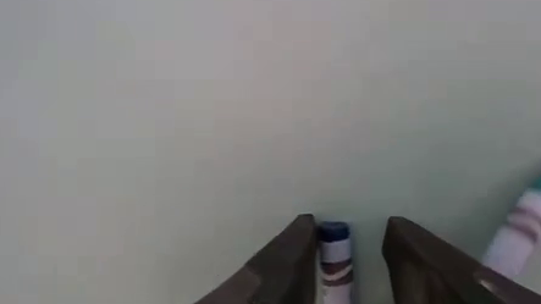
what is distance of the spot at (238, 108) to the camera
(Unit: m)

The depth is 0.103 m.

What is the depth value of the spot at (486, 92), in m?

Estimated at 0.089 m.

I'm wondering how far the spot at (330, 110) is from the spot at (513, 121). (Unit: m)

Around 0.044 m.

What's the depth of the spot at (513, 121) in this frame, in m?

Around 0.088 m.

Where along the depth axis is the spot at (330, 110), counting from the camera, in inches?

It's about 3.9 in away.

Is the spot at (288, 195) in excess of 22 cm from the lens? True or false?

false

